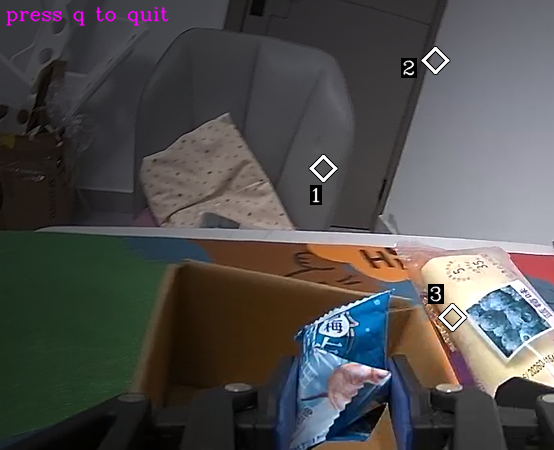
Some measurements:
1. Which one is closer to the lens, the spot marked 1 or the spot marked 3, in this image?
The spot marked 3
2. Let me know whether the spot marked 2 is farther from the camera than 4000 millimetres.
No
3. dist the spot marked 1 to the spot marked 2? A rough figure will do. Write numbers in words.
One thousand two hundred nineteen millimetres
